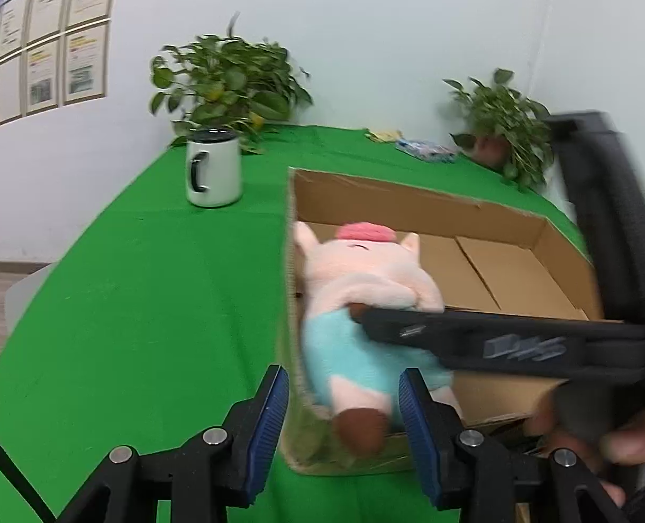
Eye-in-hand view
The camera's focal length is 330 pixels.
What's the depth of the green bench at column 129, row 304 in this frame?
[A] 0.530 meters
[B] 0.301 meters
-> [B] 0.301 meters
depth of the point at column 312, row 131
[A] 1.023 meters
[B] 1.700 meters
-> [A] 1.023 meters
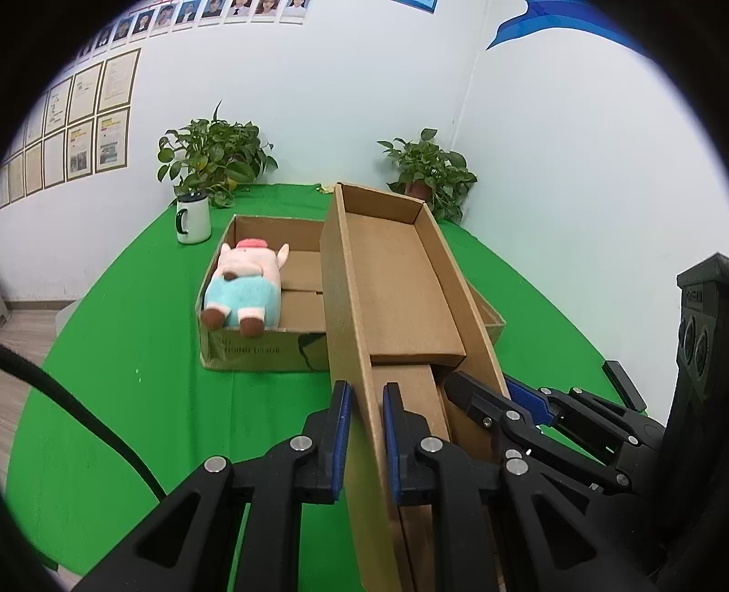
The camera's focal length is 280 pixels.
What's the depth of the narrow box at column 391, row 291 in this frame?
[A] 0.298 meters
[B] 0.179 meters
-> [B] 0.179 meters
depth of the point at column 546, row 129
[A] 0.342 meters
[B] 0.655 meters
-> [B] 0.655 meters
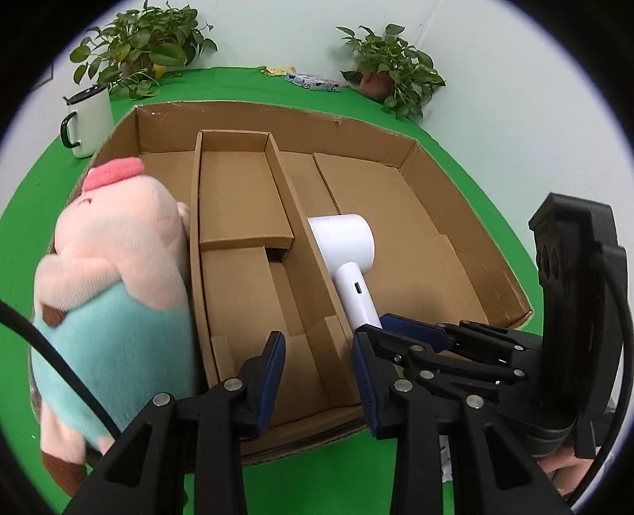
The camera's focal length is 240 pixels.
What's the depth of the divider at column 305, row 254 in this frame?
[A] 0.087 meters
[B] 0.165 meters
[C] 0.046 meters
[D] 0.312 meters
-> [B] 0.165 meters
depth of the cardboard box at column 436, row 188
[A] 0.335 meters
[B] 0.812 meters
[C] 0.522 meters
-> [A] 0.335 meters
